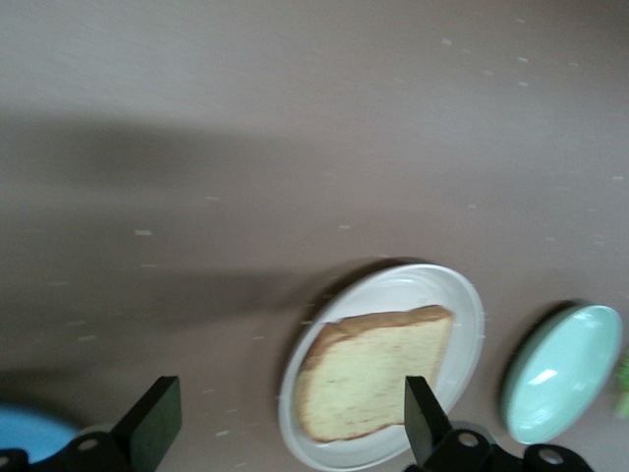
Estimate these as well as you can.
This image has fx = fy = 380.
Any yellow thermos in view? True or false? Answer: False.
What is the distance between the spot at (318, 295) and the plate @ (463, 294), measured point to point (centimeters)? No need to be exact. Say it as you would aloud. Answer: Fourteen centimetres.
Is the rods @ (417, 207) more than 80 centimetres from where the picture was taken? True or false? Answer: No rods visible.
Is the camera more than 20 centimetres away from the spot at (496, 438)? True or false? Answer: True.
